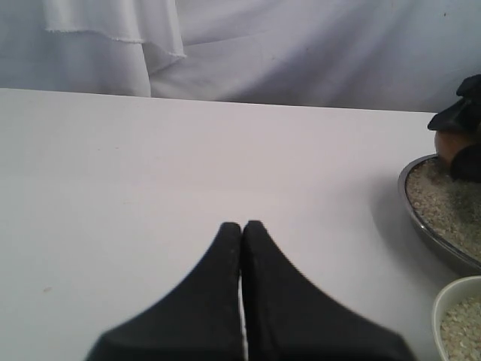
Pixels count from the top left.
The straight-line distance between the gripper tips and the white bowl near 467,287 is 9 inches.
